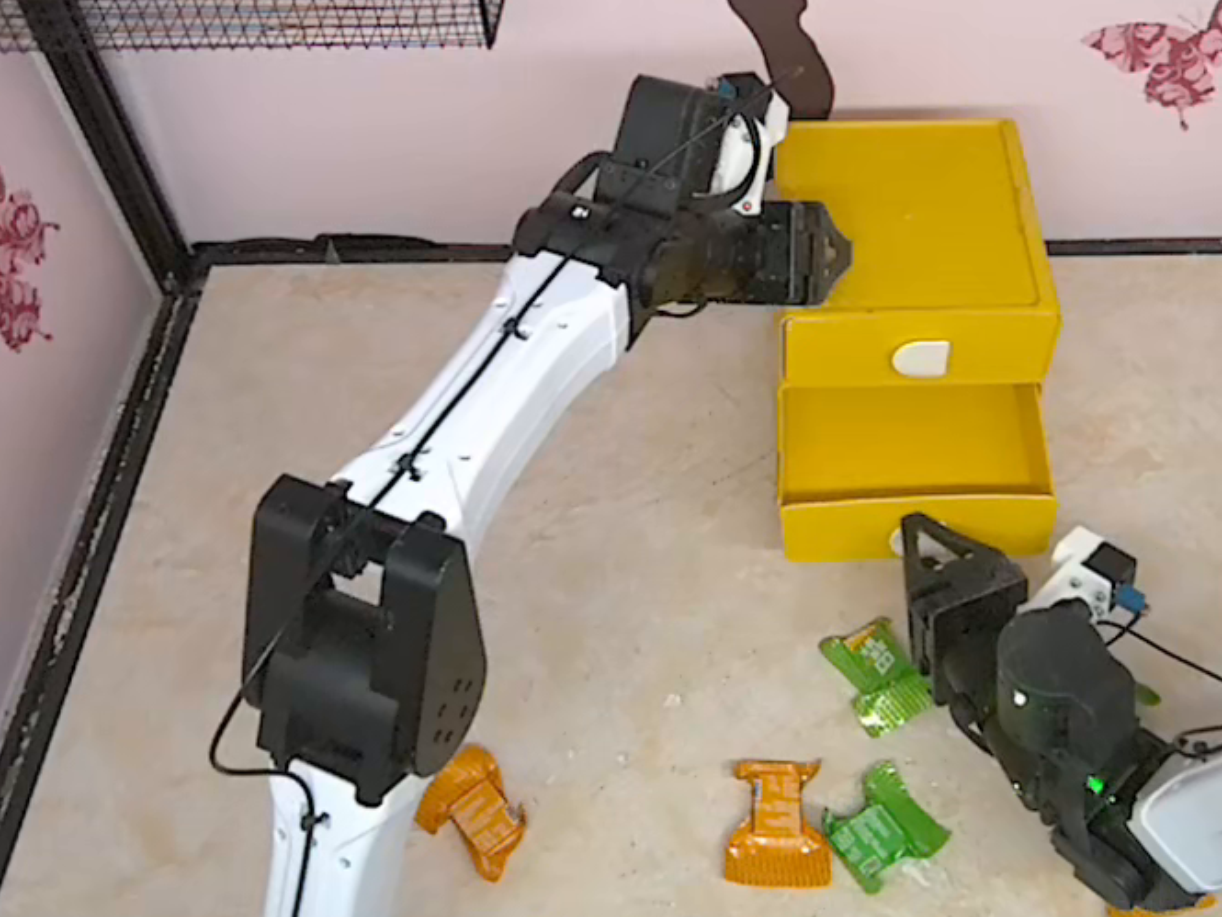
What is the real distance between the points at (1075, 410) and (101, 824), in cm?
79.6
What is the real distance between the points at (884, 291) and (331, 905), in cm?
51.0
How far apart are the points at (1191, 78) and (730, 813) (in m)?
0.73
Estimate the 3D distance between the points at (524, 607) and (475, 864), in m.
0.20
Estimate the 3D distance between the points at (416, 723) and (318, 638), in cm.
6.2
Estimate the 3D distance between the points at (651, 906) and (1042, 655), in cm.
33.3
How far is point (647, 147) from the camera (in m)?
0.74
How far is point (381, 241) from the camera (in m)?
1.25
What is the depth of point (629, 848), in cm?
88.8
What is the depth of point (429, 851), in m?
0.88
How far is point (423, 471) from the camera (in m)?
0.58
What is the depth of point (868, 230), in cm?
94.3
